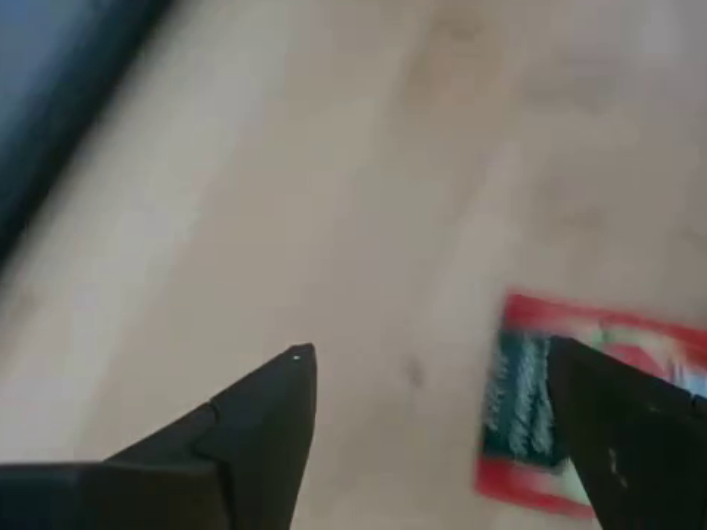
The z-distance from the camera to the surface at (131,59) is 0.219 metres.
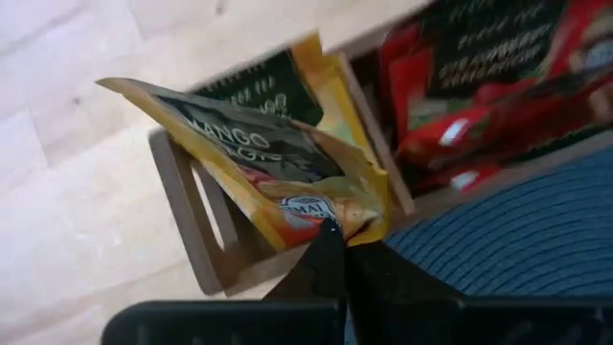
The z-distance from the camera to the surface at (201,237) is 0.115 metres.
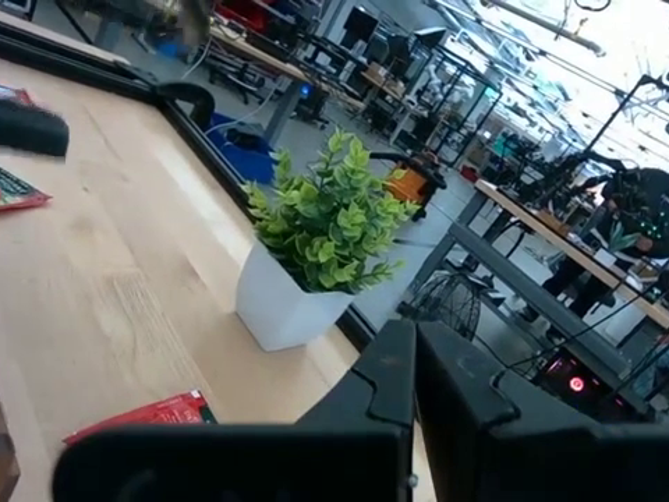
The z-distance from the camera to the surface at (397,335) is 0.089 metres.
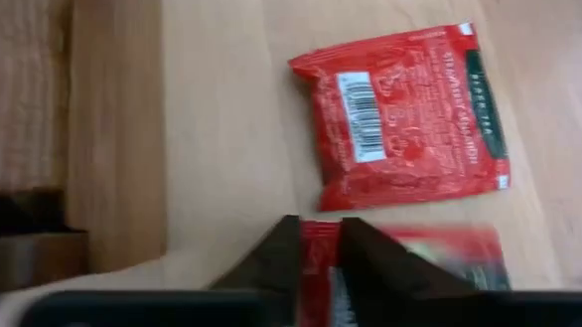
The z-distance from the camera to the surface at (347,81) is 0.090 metres.
